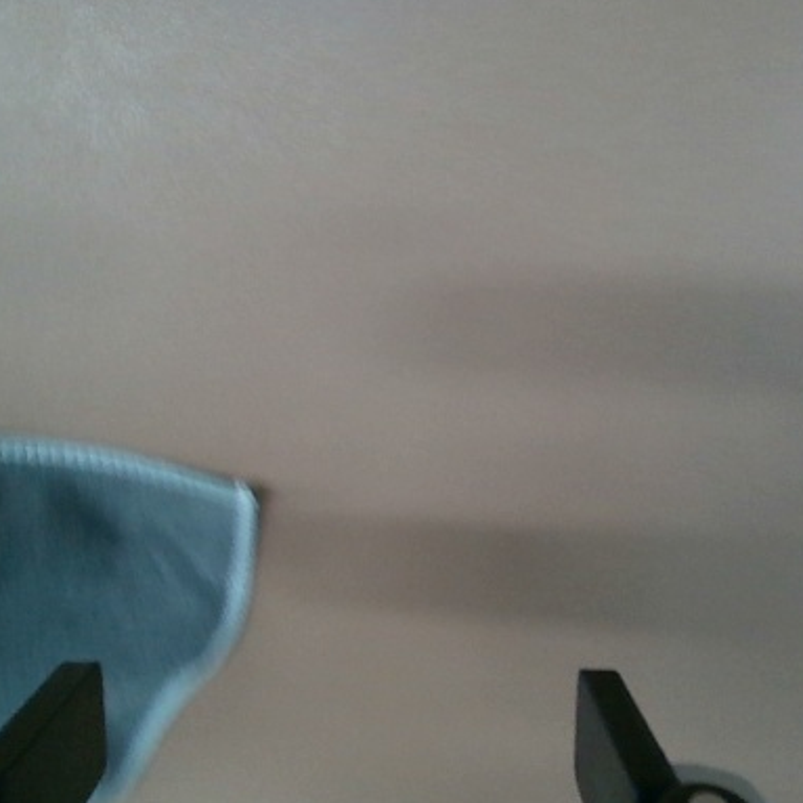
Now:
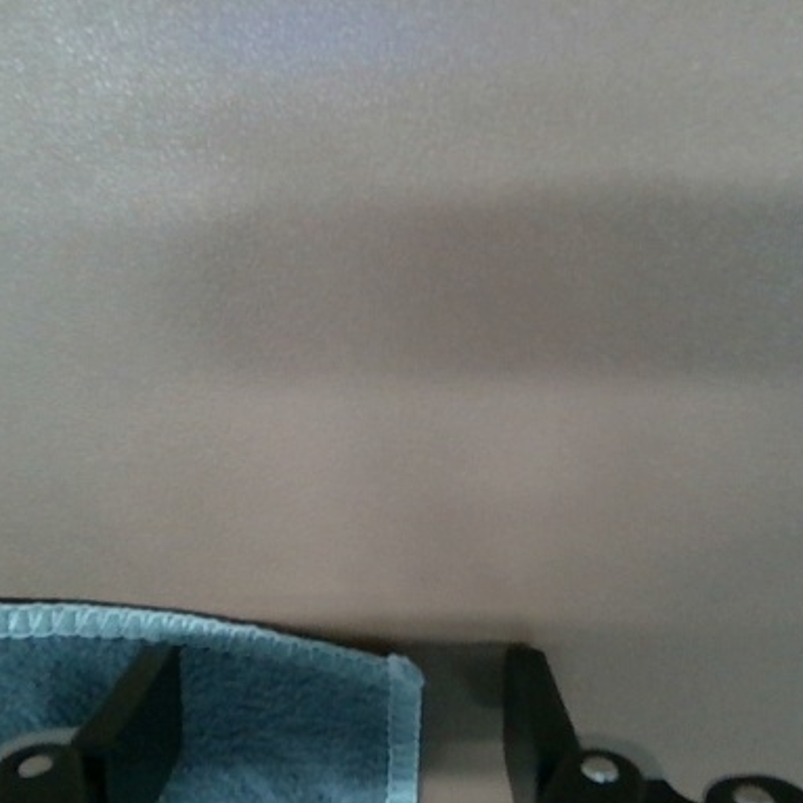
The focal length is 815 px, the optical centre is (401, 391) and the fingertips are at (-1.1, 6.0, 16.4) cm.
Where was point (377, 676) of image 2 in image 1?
[228, 498]
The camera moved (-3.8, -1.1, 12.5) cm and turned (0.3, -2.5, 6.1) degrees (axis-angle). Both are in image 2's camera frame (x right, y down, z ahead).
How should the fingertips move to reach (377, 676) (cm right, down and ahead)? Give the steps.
In image 1: (228, 498)
Lens distortion: small
With the camera's turn undone = (228, 498) rotated by (-0.3, 2.5, -6.1) degrees = (277, 517)
Parallax in y = 517 - 676 = -159 px
Pixels from centre = 517 - 391 = 126 px
Depth = (focal length * move down - pixels from centre * move ahead) / parallax = (815 * (-1.1) - 126 * 12.5) / (-159) = (-896.5 - 1575) / (-159) = -2471.5 / (-159) = 15.5 cm
Right of the camera = (x - centre x) * depth / focal length = (377 - 401) * 15.5 / 815 = -0.5 cm
Down from the camera = (y - centre y) * depth / focal length = (676 - 391) * 15.5 / 815 = 5.4 cm
Offset = (right, down, depth) - fingertips = (-0.5, 5.4, 15.5) - (-1.1, 6.0, 16.4) = (0.6, -0.6, -0.9) cm
Would closing now pinch that exact spot? yes
